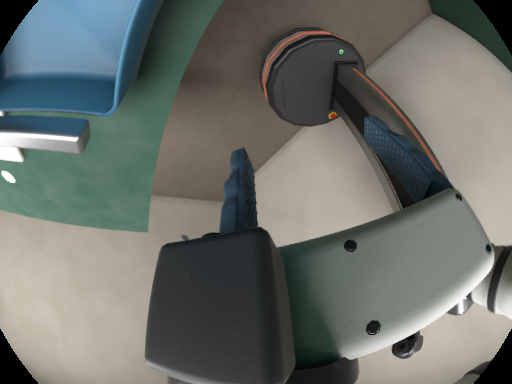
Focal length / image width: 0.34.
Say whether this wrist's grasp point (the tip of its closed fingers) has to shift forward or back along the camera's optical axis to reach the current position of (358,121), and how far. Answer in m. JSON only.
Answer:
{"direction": "forward", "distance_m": 0.418}

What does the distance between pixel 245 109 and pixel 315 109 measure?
0.42m

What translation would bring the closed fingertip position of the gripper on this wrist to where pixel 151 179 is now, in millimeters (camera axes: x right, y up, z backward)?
(-119, -12, -47)

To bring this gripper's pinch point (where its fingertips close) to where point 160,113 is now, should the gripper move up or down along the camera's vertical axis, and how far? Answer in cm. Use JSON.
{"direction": "up", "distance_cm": 3.4}

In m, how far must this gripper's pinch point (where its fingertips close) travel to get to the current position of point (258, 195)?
1.40

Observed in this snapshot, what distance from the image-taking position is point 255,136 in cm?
118.2

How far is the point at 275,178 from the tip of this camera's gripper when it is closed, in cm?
125.3

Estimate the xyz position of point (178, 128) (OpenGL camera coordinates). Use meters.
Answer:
(-0.479, 0.392, -0.958)

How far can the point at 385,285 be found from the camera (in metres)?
0.03

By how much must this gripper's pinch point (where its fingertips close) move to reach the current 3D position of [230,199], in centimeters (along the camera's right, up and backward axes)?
(-0.9, -3.0, 4.1)

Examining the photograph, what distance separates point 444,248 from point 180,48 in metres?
0.15

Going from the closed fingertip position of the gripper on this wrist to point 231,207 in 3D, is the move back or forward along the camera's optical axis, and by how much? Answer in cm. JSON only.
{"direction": "back", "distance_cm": 4.7}

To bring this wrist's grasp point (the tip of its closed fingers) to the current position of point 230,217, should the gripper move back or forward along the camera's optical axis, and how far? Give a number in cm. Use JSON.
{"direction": "back", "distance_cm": 5.1}

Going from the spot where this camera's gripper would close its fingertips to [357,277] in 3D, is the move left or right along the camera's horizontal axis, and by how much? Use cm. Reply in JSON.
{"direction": "right", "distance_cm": 3.3}

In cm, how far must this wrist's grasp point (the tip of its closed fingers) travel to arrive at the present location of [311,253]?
9.9

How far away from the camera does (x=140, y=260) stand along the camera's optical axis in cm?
120.9

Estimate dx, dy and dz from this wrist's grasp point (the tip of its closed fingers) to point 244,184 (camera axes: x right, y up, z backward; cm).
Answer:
(-0.2, -2.2, 3.6)

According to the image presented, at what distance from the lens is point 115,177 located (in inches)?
6.22

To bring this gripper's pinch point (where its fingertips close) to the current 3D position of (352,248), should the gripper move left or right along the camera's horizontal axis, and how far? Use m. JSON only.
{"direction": "right", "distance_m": 0.033}

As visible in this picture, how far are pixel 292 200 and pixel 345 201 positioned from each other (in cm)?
40.6
